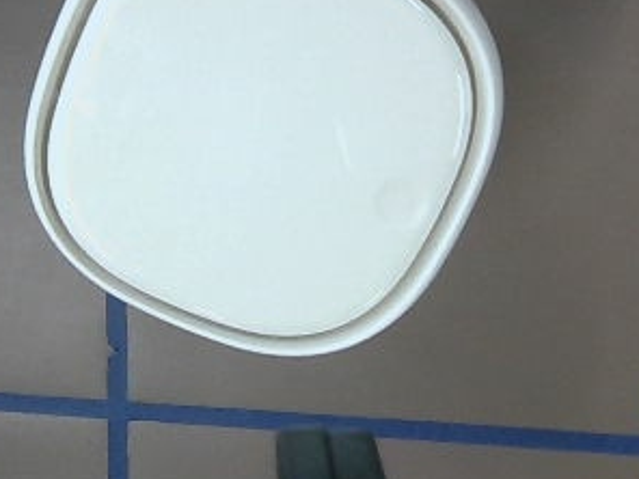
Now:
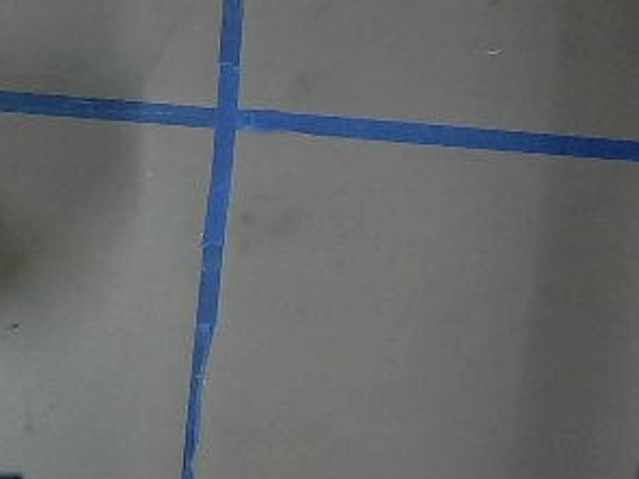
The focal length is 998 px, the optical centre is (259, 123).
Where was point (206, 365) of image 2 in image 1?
out of view
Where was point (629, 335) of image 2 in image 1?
out of view
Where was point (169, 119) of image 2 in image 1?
out of view
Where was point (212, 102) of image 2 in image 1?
out of view
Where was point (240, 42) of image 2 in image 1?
out of view
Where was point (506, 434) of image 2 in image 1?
out of view
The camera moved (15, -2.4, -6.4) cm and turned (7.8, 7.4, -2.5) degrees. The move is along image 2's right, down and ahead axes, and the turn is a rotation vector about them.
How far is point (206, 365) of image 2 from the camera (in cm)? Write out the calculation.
Same point in image 1: out of view, so can't triangulate
Depth by eye: about 48.7 cm
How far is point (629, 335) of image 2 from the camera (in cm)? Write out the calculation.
Same point in image 1: out of view, so can't triangulate
Depth by eye: about 49.0 cm
